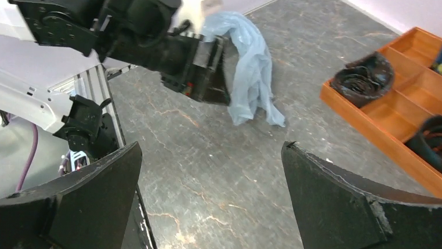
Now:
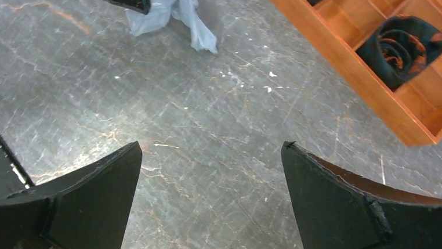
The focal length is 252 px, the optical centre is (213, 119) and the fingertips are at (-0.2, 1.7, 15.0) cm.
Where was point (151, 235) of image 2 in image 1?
out of view
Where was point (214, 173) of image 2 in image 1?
[273, 236]
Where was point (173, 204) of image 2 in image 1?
out of view
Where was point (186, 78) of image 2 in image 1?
[258, 159]
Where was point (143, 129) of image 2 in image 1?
[222, 192]
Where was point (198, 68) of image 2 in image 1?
[267, 153]
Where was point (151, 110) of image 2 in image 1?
[230, 179]
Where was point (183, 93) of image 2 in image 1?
[254, 170]
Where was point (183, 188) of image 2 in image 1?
[246, 243]
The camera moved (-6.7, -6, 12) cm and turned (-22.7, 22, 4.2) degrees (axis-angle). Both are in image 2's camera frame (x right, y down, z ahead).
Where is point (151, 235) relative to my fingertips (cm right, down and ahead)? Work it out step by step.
Match in image 1: out of view, so can't triangulate
Depth ≈ 31.8 cm
Right of the camera ≈ -7.9 cm
Down from the camera ≈ 14.8 cm
Offset = (right, down, depth) − fingertips = (-7.9, 14.8, 31.8) − (-0.2, 1.7, 15.0) = (-7.7, 13.1, 16.8) cm
Would the fingertips close on that exact spot? no
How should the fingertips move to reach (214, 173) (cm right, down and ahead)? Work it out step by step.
Match in image 1: (273, 236)
Lens distortion: small
Without the rotation = (273, 236) rotated by (22.7, -22, -4.2) degrees = (177, 126)
Shift in y = 126 − 173 = -47 px
Pixels from centre = 126 − 119 = 7 px
Depth = (focal length × move down − pixels from centre × move ahead) / shift = (252 × (-6) − 7 × 12) / (-47) = (-1512 − 84) / (-47) = -1596 / (-47) = 34.0 cm
Right of the camera = (x − centre x) × depth / focal length = (214 − 213) × 34.0 / 252 = 0.1 cm
Down from the camera = (y − centre y) × depth / focal length = (173 − 119) × 34.0 / 252 = 7.3 cm
Offset = (right, down, depth) − fingertips = (0.1, 7.3, 34.0) − (-0.2, 1.7, 15.0) = (0.3, 5.6, 19.0) cm
Would the fingertips close on that exact spot? no
